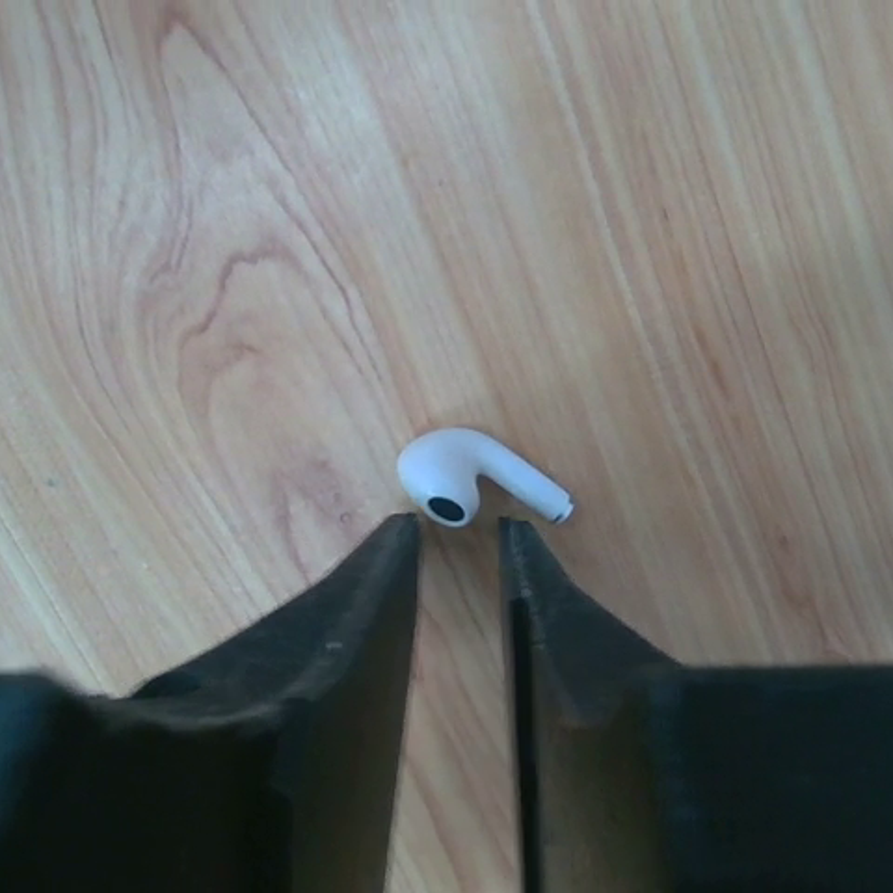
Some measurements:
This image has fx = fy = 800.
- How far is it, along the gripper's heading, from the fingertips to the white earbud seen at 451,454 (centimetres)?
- roughly 1.0 centimetres
